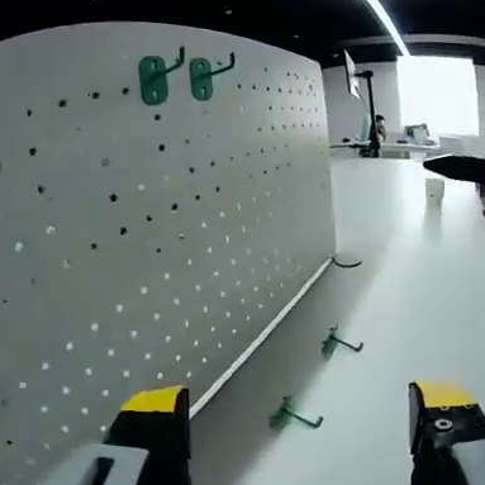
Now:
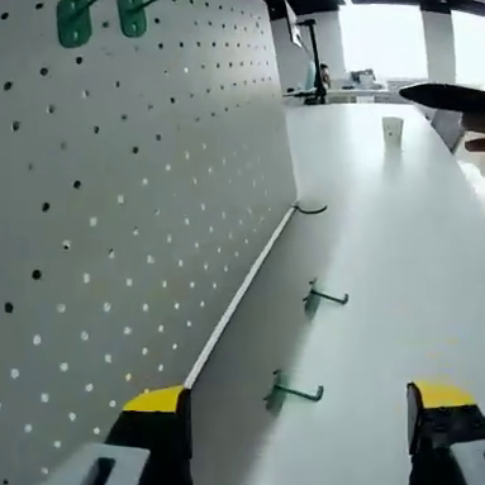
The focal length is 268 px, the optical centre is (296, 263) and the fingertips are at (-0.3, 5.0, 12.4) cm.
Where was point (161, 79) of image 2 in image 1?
[223, 138]
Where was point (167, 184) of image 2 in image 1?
[221, 228]
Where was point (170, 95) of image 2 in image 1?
[230, 153]
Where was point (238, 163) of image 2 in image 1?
[283, 216]
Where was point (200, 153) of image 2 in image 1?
[251, 205]
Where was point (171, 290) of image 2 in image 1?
[193, 329]
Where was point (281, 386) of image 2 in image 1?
[287, 410]
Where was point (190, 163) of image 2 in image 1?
[241, 213]
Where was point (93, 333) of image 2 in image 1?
[118, 351]
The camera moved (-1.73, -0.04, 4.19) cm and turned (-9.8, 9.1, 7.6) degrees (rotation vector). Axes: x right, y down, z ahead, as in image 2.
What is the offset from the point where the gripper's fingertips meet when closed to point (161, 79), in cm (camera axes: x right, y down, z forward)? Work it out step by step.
Match in image 1: (223, 138)
Lens distortion: too large to triangulate
Estimated depth: about 15.1 cm
Right of the camera: about -10.4 cm
Down from the camera: about -14.3 cm
From the fingertips = (right, down, depth) - fingertips = (-10.4, -14.3, 15.1) - (-0.3, 5.0, 12.4) = (-10.1, -19.3, 2.7) cm
Between the fingers? no
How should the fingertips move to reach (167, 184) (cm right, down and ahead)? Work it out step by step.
Match in image 1: (221, 228)
Lens distortion: too large to triangulate
Estimated depth: about 18.7 cm
Right of the camera: about -10.1 cm
Down from the camera: about -6.2 cm
From the fingertips = (right, down, depth) - fingertips = (-10.1, -6.2, 18.7) - (-0.3, 5.0, 12.4) = (-9.8, -11.2, 6.3) cm
Between the fingers? no
